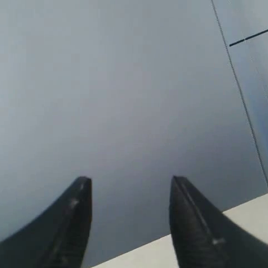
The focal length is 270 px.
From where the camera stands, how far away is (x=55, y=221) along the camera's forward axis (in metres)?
0.081

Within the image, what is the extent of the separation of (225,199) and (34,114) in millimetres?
576

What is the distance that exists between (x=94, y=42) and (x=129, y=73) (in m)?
0.120

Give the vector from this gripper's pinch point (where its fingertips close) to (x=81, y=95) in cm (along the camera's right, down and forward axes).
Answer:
(-13.9, -13.0, 60.6)

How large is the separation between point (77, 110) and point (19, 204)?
0.288 meters

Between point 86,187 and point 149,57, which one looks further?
point 149,57

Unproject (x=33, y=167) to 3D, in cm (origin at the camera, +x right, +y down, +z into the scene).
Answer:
(-26.3, 8.8, 73.0)

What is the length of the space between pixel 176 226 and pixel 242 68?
0.750 metres

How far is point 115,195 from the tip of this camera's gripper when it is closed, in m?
0.666

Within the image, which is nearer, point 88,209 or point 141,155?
point 88,209

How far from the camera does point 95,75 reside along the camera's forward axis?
0.725 meters

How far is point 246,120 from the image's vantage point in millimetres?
788

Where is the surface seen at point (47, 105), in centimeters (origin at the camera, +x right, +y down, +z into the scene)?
(-22.7, -7.5, 71.7)

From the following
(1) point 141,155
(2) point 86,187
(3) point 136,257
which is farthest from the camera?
(1) point 141,155

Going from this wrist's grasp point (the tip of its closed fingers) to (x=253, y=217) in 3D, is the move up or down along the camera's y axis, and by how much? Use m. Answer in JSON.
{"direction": "down", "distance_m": 0.163}

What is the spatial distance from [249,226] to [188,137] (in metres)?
0.267

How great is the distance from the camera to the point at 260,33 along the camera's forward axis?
0.766m

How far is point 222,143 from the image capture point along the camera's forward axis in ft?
2.579

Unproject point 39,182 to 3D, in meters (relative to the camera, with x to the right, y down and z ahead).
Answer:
(-0.250, 0.129, 0.736)

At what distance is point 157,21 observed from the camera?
2.399 feet

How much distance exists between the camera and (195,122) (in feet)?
2.536

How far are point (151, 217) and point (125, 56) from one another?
453mm

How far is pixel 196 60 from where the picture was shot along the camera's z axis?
755 millimetres

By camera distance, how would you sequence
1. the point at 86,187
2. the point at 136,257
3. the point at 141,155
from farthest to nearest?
1. the point at 141,155
2. the point at 136,257
3. the point at 86,187

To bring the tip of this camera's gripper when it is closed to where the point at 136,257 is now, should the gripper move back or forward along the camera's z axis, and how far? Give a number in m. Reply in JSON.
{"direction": "forward", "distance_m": 0.560}

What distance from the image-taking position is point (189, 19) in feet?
2.432

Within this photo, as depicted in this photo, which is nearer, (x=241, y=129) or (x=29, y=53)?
(x=29, y=53)
